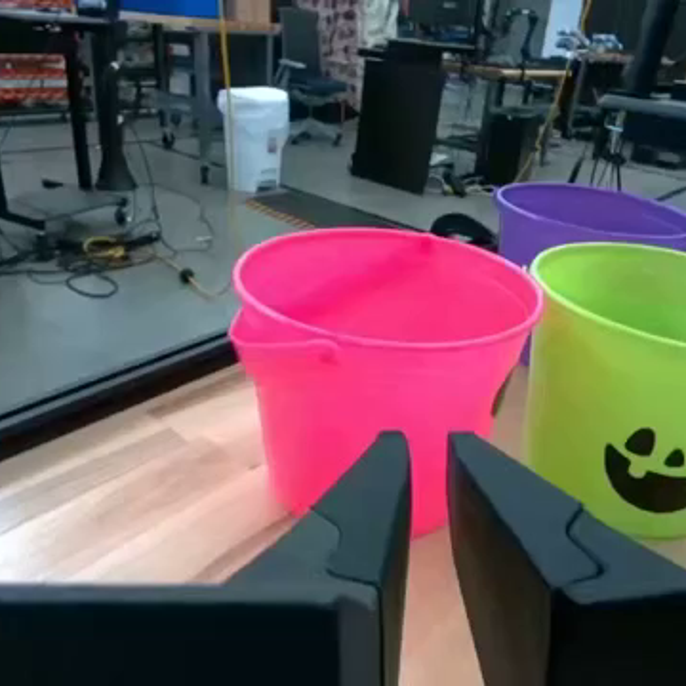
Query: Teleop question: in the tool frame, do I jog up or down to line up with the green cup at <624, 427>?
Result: down
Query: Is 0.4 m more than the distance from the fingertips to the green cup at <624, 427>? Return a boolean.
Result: true
